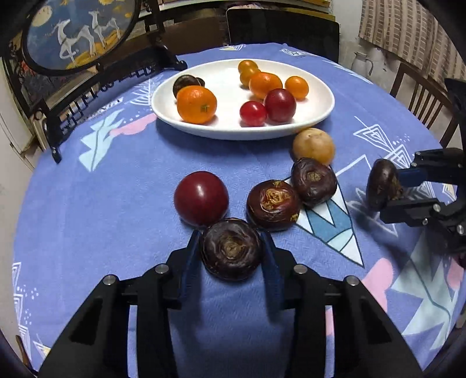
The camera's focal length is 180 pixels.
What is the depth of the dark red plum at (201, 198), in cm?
12.4
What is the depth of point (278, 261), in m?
0.086
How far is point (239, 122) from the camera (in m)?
0.198
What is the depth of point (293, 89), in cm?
21.0
